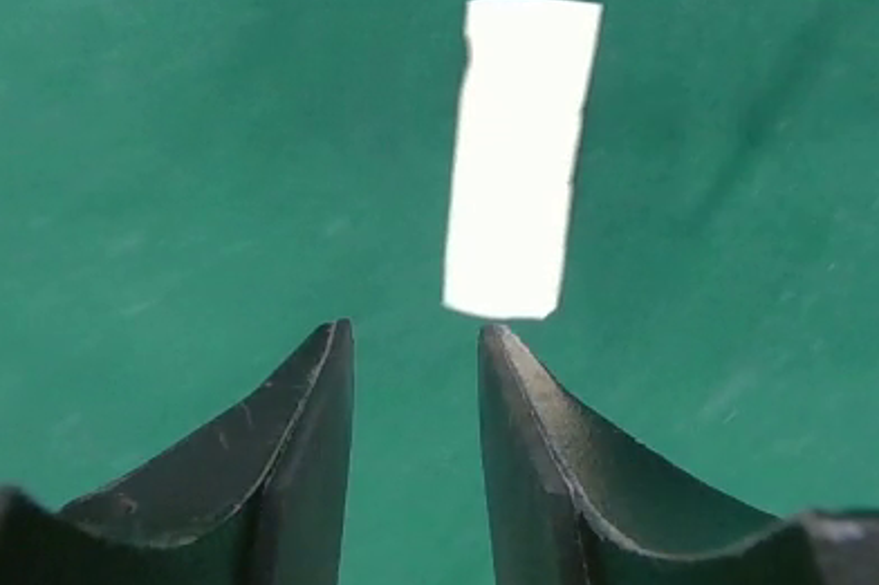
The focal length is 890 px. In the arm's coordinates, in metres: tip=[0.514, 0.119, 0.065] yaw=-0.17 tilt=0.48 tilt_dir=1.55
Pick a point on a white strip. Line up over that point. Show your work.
White strip: pixel (530, 45)
Going straight down, the gripper lands at: (432, 235)
Gap right in the image ≈ 0.019 m
Gap up in the image ≈ 0.042 m
Image right, in the arm's axes = (cos(yaw), sin(yaw)) = (cos(-0.17), sin(-0.17)) = (0.986, -0.169)
Image up, in the arm's axes = (-sin(yaw), cos(yaw)) = (0.169, 0.986)
Move = gap right × image right + gap up × image up = 0.019 × (0.986, -0.169) + 0.042 × (0.169, 0.986) = (0.026, 0.038) m
Target = tip + move = (0.514, 0.119) + (0.026, 0.038) = (0.540, 0.157) m
Distance to move = √(0.026² + 0.038²) = 0.046 m
Lined up to begin with (within 0.02 m)? 0.046 ≥ 0.02, so no
